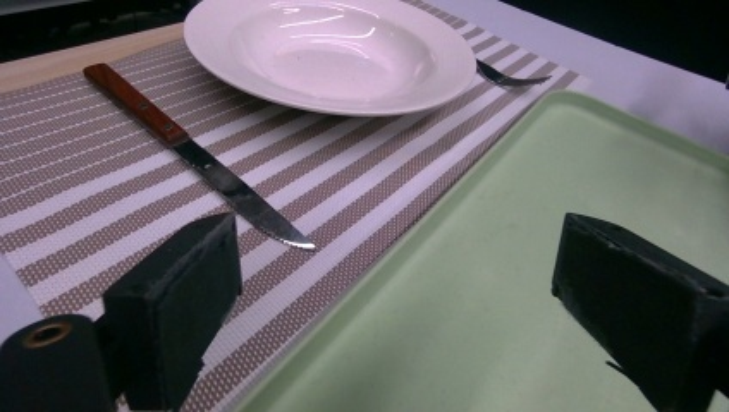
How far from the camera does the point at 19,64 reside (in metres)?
0.290

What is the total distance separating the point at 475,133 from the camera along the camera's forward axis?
275 millimetres

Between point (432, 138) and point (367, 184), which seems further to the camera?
point (432, 138)

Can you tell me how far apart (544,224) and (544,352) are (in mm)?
81

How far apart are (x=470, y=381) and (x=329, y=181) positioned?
0.416 feet

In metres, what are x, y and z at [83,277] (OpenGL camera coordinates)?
(-0.119, -0.031, -0.158)

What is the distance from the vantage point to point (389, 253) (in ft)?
0.570

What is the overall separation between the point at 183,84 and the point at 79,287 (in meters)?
0.162

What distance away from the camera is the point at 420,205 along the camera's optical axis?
0.707ft

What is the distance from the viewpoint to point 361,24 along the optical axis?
1.077ft

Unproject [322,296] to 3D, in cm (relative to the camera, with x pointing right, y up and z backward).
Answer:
(-1.8, -4.1, -16.8)

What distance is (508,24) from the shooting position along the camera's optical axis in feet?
1.445

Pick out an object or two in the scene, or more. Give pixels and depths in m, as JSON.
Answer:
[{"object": "knife", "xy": [202, 158], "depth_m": 0.210}, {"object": "striped placemat", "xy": [76, 206], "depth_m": 0.181}]

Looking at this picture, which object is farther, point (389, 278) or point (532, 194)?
point (532, 194)

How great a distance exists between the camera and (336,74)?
290 mm

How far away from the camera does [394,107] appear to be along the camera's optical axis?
8.68 inches

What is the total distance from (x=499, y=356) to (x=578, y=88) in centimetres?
30.0

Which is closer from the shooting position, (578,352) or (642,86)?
(578,352)
